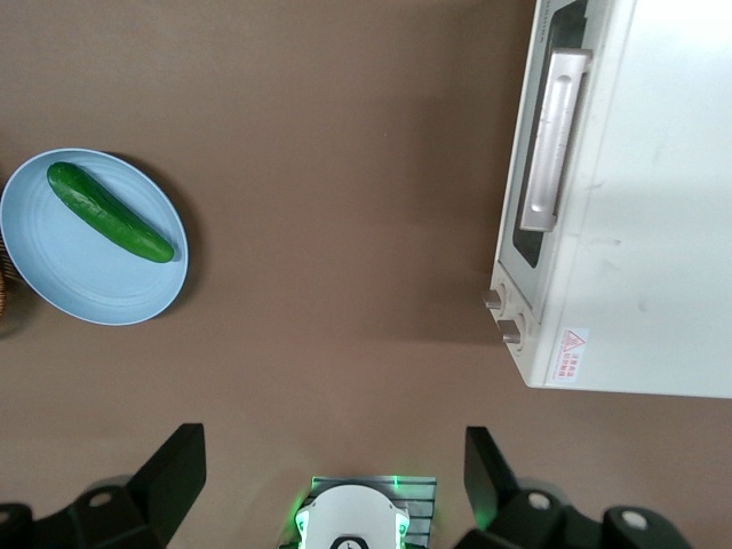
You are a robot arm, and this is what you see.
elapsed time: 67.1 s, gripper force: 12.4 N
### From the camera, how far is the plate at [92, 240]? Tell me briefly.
Maybe 55.4 cm.

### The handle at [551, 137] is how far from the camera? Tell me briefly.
Roughly 32.8 cm from the viewpoint.

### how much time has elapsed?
67.1 s

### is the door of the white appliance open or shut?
the door is shut.

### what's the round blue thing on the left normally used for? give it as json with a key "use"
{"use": "serving or holding food"}

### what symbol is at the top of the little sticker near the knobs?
a red warning triangle

